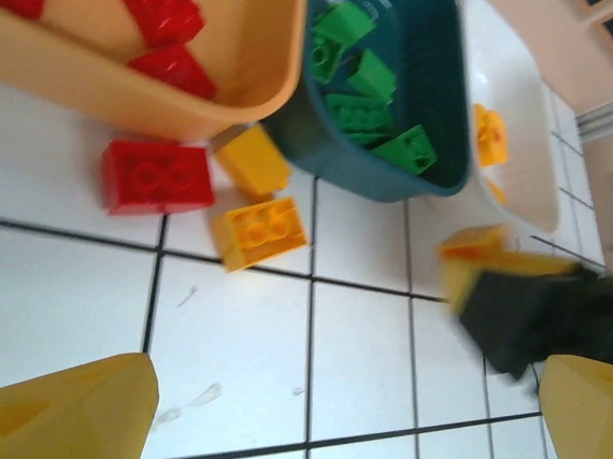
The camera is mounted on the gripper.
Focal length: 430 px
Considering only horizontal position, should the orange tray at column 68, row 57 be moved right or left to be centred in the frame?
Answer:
right
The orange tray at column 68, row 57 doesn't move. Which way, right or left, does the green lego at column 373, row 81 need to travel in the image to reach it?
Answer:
left
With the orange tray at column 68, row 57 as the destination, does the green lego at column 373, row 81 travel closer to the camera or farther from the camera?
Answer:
closer
